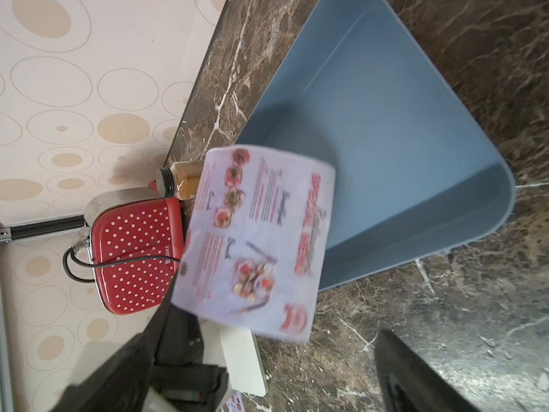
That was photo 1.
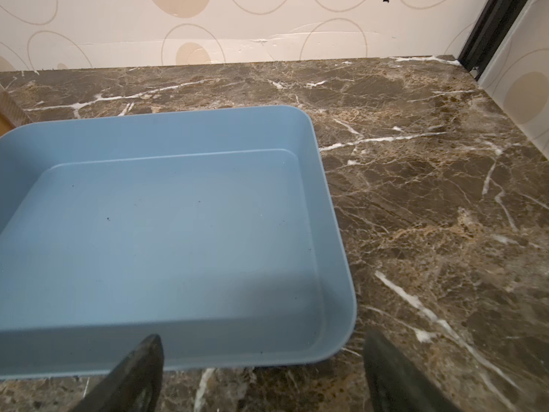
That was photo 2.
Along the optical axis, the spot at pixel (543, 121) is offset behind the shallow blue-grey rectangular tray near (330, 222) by 0.15 metres.
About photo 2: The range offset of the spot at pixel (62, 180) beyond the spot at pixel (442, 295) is 0.06 metres.
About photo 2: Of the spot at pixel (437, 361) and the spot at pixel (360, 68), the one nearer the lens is the spot at pixel (437, 361).
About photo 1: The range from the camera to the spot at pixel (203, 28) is 0.40 metres.
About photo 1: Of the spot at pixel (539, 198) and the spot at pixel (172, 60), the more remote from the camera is the spot at pixel (172, 60).
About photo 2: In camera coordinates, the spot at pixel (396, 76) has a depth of 0.33 metres.
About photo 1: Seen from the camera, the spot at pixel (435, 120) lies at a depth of 0.18 metres.
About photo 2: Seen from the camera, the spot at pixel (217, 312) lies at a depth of 0.16 metres.
